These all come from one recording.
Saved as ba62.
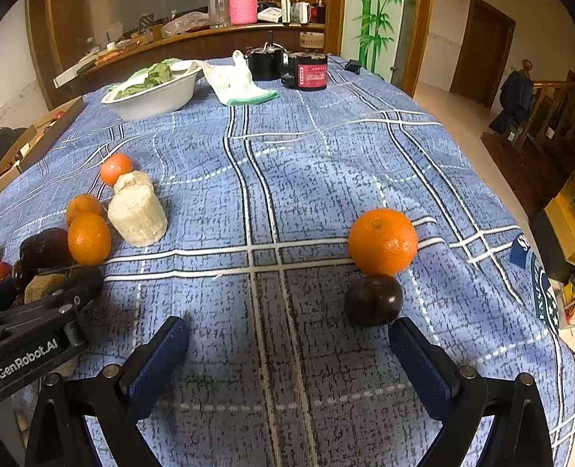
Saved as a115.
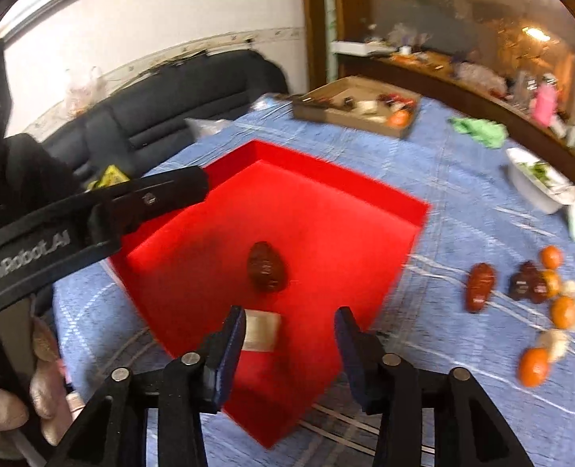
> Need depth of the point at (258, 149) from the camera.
The point at (258, 149) is at a depth of 312 millimeters.
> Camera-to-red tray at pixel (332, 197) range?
The picture puts the red tray at pixel (332, 197) at a depth of 261 millimeters.
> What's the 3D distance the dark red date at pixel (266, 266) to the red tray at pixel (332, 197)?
As the crow flies, the dark red date at pixel (266, 266) to the red tray at pixel (332, 197) is 124 millimeters.
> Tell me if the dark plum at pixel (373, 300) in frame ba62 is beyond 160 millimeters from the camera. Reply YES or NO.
NO
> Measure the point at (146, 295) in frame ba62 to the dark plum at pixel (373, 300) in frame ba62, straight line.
The segment joining the point at (146, 295) in frame ba62 and the dark plum at pixel (373, 300) in frame ba62 has a length of 119 millimeters.
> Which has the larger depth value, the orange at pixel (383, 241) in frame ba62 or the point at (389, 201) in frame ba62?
Of the orange at pixel (383, 241) in frame ba62 and the point at (389, 201) in frame ba62, the one with the larger depth is the point at (389, 201) in frame ba62.
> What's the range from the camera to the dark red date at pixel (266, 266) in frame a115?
The camera sees the dark red date at pixel (266, 266) in frame a115 at a depth of 176 millimeters.
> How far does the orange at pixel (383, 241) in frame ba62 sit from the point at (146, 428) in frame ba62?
A straight line from the point at (146, 428) in frame ba62 to the orange at pixel (383, 241) in frame ba62 would be 146 millimeters long.
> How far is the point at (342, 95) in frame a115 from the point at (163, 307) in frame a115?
The 3D distance between the point at (342, 95) in frame a115 and the point at (163, 307) in frame a115 comes to 592 millimeters.
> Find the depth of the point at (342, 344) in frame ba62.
In camera coordinates, the point at (342, 344) in frame ba62 has a depth of 104 millimeters.
